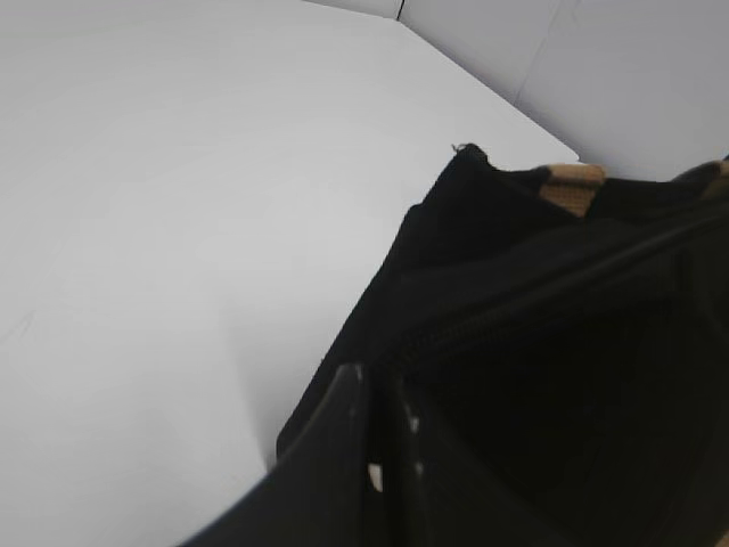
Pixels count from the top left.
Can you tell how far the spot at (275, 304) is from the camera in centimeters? 33.7 cm, roughly.
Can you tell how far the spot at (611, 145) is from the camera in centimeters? 75.1 cm, roughly.
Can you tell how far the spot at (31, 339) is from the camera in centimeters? 27.1 cm, roughly.
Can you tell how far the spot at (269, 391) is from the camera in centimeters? 29.0 cm, roughly.
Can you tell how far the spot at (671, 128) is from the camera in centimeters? 68.8 cm, roughly.
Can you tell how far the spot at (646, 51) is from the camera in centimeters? 70.0 cm, roughly.
